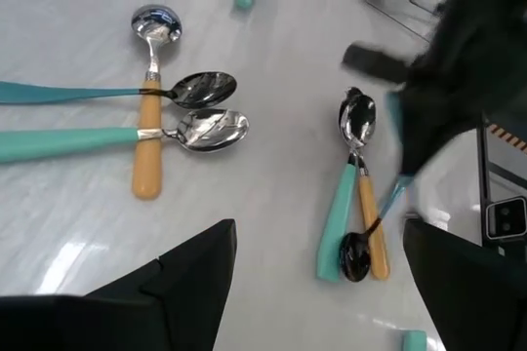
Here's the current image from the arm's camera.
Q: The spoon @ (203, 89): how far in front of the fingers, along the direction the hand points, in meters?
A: 0.169 meters forward.
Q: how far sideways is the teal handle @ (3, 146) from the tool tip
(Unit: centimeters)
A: Looks like 20.1 centimeters to the left.
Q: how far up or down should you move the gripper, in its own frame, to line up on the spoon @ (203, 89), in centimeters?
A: Shift 3.6 centimeters up.
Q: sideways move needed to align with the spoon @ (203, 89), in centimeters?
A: That's 8.3 centimeters to the left.
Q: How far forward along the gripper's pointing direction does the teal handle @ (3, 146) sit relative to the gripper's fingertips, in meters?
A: 0.103 meters forward.
